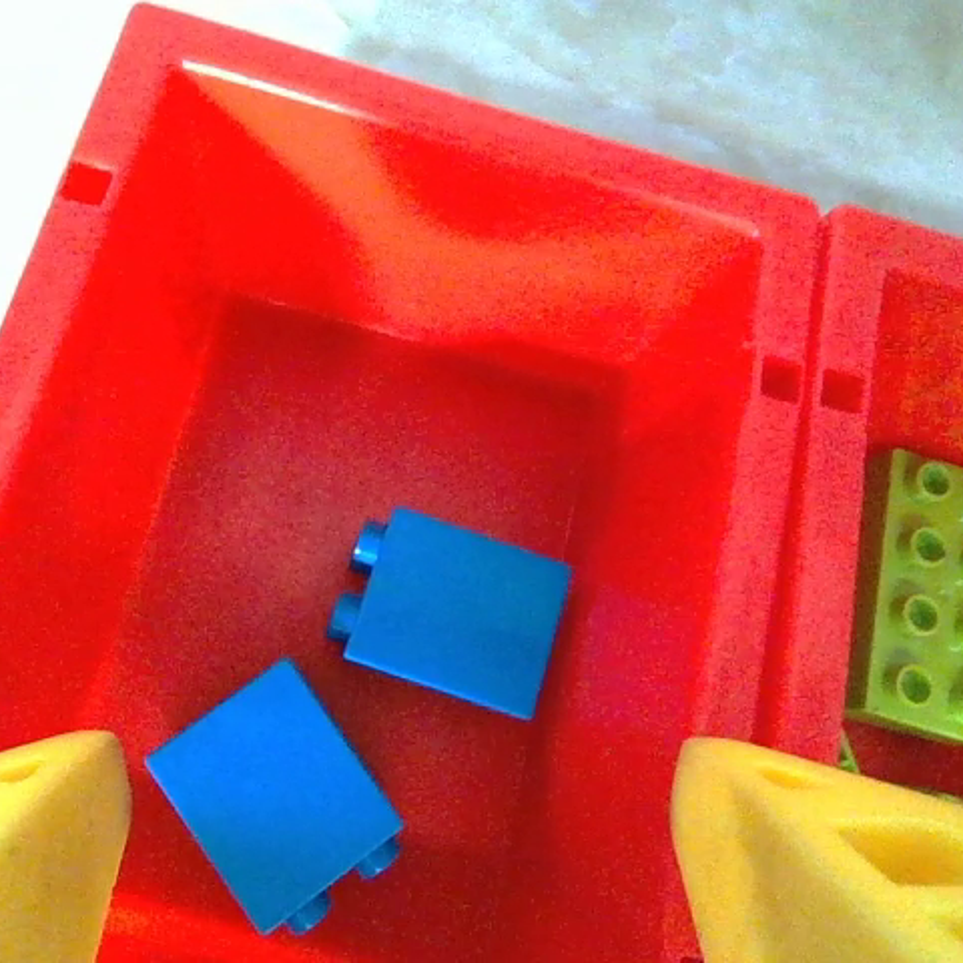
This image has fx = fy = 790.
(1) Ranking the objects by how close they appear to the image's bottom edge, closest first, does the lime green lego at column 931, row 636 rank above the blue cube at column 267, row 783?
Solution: no
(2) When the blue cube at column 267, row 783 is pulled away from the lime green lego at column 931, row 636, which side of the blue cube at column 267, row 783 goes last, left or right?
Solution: right
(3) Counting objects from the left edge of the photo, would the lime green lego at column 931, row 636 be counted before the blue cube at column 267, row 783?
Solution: no
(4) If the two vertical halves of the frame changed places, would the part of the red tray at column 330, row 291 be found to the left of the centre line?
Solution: no
